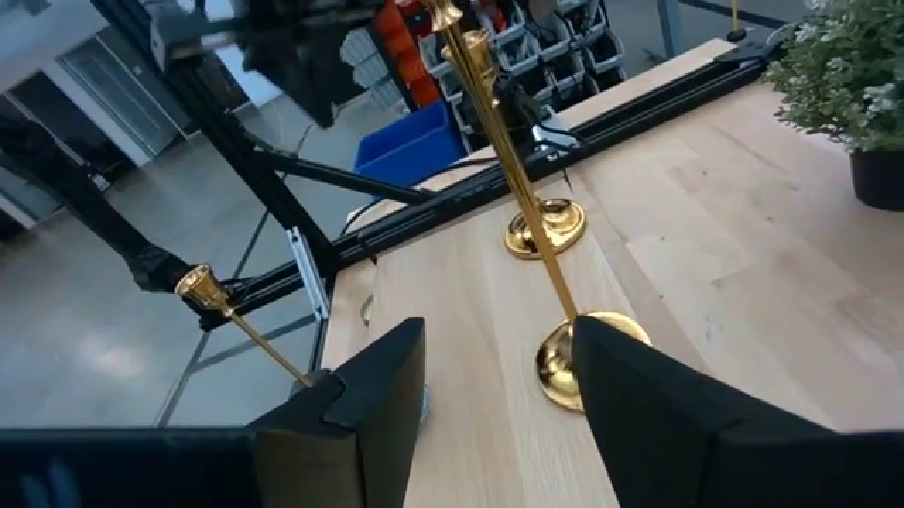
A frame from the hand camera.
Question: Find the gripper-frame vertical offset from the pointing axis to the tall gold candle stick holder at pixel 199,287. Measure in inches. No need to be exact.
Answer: Shift 4 in down.

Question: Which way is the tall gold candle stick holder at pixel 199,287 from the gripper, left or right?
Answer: My answer: left.

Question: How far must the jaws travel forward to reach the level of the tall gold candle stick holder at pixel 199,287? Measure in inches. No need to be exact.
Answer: 10 in in the pointing direction.

